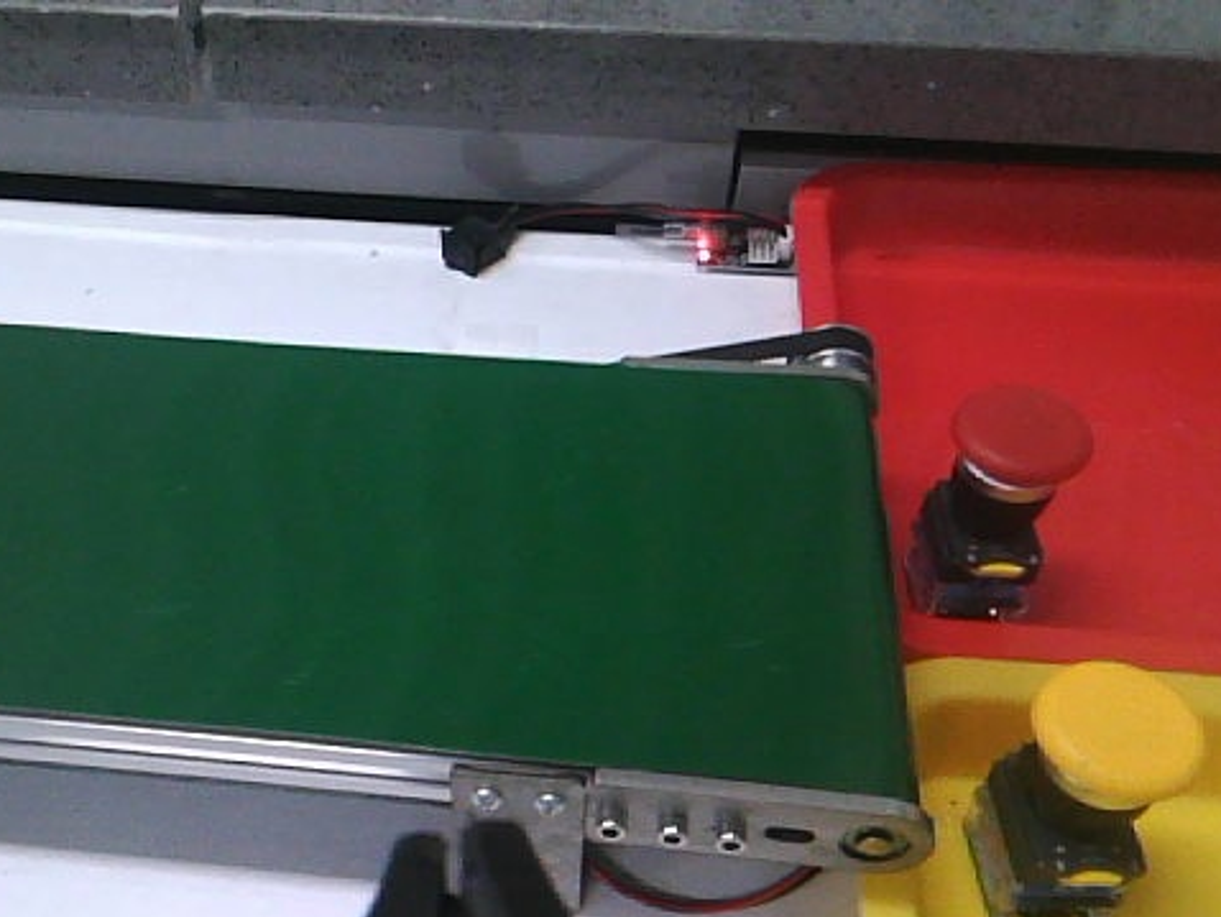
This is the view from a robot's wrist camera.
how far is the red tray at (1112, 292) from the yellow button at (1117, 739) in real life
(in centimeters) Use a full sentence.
As the crow flies, the yellow button at (1117, 739) to the red tray at (1112, 292) is 28.9 centimeters.
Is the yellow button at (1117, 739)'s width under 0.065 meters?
yes
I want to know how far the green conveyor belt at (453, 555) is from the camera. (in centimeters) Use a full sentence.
Relative to the camera, the green conveyor belt at (453, 555) sits at a depth of 34.0 centimeters.
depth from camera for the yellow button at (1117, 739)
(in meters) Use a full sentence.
From where the picture was taken, the yellow button at (1117, 739) is about 0.286 meters away.
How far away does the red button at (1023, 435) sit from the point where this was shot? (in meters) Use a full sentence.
The estimated depth of the red button at (1023, 435) from the camera is 0.350 meters.
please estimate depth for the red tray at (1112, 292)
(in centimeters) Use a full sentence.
The distance between the lens and the red tray at (1112, 292) is 50.5 centimeters.
